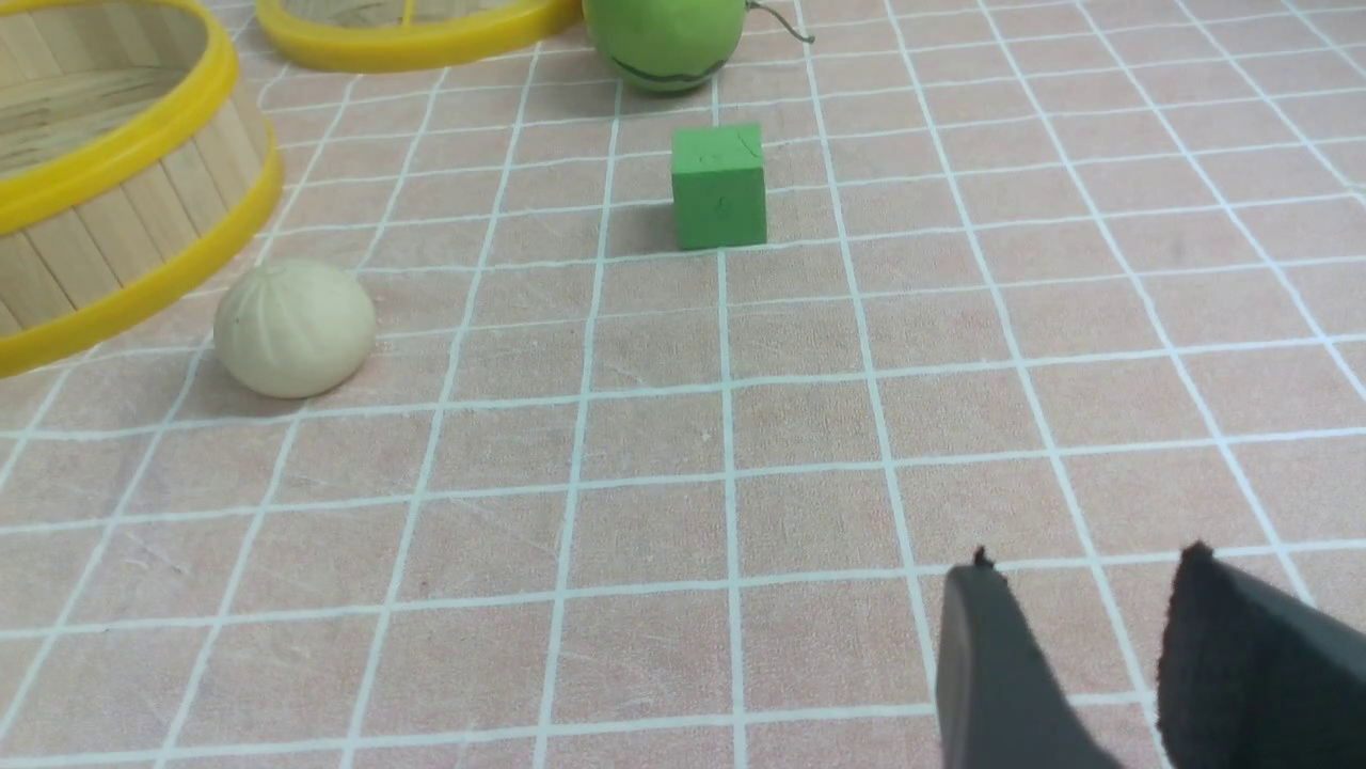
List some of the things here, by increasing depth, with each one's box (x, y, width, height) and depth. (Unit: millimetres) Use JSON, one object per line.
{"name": "white round ball", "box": [213, 261, 164, 137], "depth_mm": 320}
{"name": "yellow rimmed wooden basket", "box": [0, 0, 283, 377], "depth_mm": 359}
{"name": "green cube block", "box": [672, 123, 95, 127], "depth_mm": 363}

